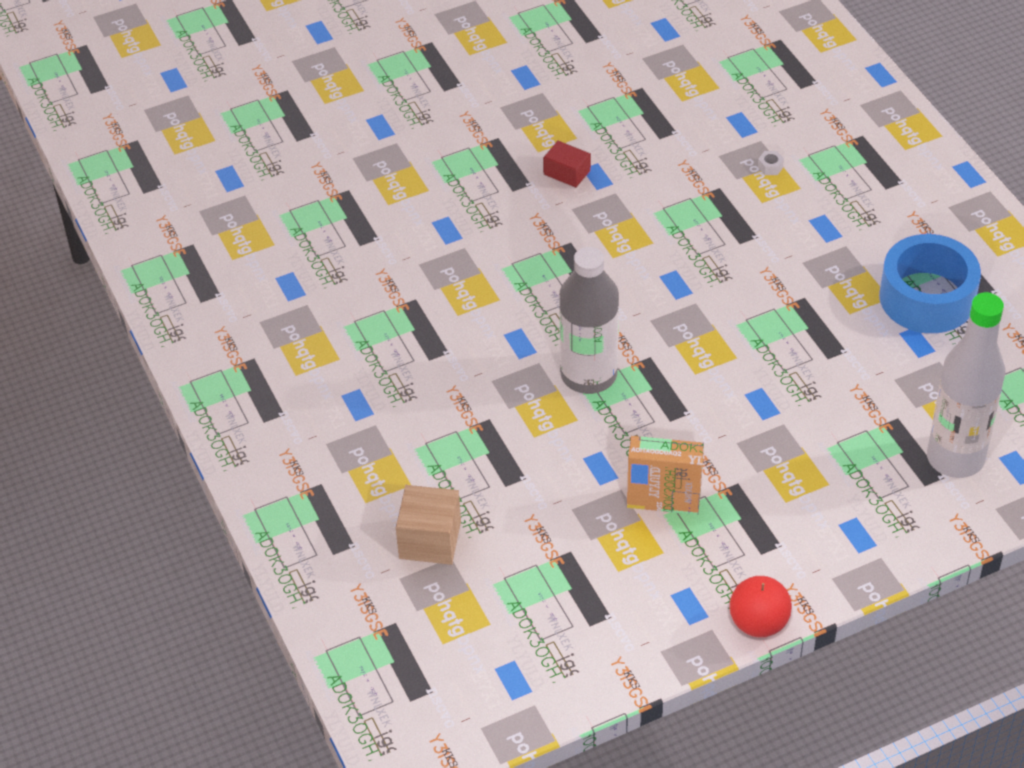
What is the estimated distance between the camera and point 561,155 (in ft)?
8.200

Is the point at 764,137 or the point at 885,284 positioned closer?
the point at 885,284

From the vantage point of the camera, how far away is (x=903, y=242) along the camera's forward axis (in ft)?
7.787

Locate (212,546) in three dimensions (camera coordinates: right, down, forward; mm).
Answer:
(-416, 225, 3021)

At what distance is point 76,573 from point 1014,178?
1.577 m

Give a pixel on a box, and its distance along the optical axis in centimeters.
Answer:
(664,475), 216.0 centimeters

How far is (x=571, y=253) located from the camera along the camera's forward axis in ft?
8.011

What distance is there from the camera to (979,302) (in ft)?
6.787

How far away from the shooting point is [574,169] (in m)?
2.486

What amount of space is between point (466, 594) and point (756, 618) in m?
0.288

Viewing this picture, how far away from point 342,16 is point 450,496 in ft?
2.657

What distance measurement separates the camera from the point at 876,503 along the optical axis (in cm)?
220.6

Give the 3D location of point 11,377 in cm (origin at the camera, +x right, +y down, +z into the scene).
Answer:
(-74.2, -1.0, 323.1)

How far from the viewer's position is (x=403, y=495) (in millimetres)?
2160

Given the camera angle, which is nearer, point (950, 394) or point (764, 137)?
point (950, 394)

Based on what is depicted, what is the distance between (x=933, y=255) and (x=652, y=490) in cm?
45.4

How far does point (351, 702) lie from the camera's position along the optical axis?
2.070 metres

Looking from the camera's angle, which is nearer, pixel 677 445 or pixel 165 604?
pixel 677 445
